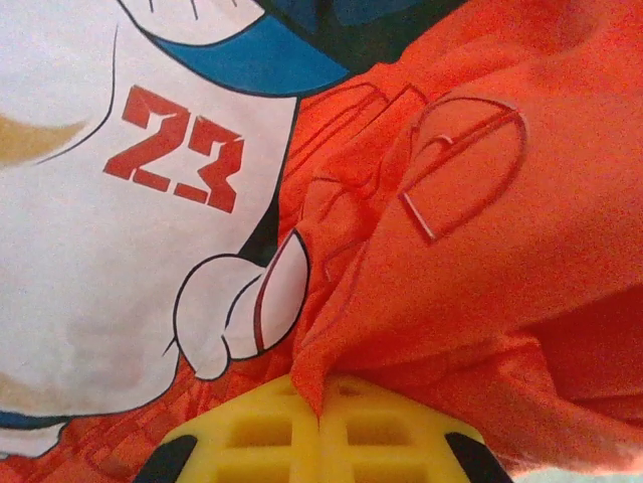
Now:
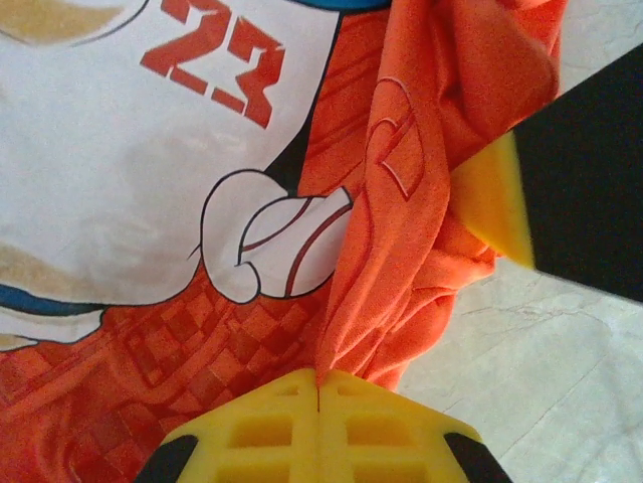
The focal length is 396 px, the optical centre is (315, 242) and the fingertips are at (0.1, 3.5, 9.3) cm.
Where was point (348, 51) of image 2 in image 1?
[306, 131]
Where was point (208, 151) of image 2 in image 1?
[175, 244]
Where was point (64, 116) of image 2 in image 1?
[31, 231]
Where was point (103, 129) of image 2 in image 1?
[69, 238]
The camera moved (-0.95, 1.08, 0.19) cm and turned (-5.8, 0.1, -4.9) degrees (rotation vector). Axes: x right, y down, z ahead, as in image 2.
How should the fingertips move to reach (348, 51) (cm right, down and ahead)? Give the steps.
Match in image 1: (306, 131)
Lens distortion: small
With the camera's turn undone = (306, 131) rotated by (5.8, -0.1, 4.9) degrees = (317, 86)
Shift in y = 86 − 51 = 35 px
Pixels from centre = 86 − 242 = -156 px
Depth = (focal length × move down − pixels from centre × move ahead) ÷ shift = (396 × 1.08 − (-156) × 0.19) ÷ 35 = (427.68 − (-29.64)) ÷ 35 = 457.32 ÷ 35 = 13.1 cm
Right of the camera = (x − centre x) × depth ÷ focal length = (348 − 315) × 13.1 ÷ 396 = 1.1 cm
Down from the camera = (y − centre y) × depth ÷ focal length = (51 − 242) × 13.1 ÷ 396 = -6.3 cm
From the fingertips = (right, down, depth) − fingertips = (1.1, -6.3, 13.1) − (0.1, 3.5, 9.3) = (1.0, -9.8, 3.8) cm
If I closed now, would that point be between the fingertips? no
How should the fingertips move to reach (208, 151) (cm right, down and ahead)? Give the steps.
Match in image 1: (175, 244)
Lens distortion: small
With the camera's turn undone = (175, 244) rotated by (5.8, -0.1, 4.9) degrees = (175, 192)
Shift in y = 192 − 151 = 41 px
Pixels from centre = 192 − 242 = -50 px
Depth = (focal length × move down − pixels from centre × move ahead) ÷ shift = (396 × 1.08 − (-50) × 0.19) ÷ 41 = (427.68 − (-9.5)) ÷ 41 = 437.18 ÷ 41 = 10.7 cm
Right of the camera = (x − centre x) × depth ÷ focal length = (208 − 315) × 10.7 ÷ 396 = -2.9 cm
Down from the camera = (y − centre y) × depth ÷ focal length = (151 − 242) × 10.7 ÷ 396 = -2.5 cm
From the fingertips = (right, down, depth) − fingertips = (-2.9, -2.5, 10.7) − (0.1, 3.5, 9.3) = (-3.0, -6.0, 1.4) cm
If I closed now, would that point be between the fingertips? no
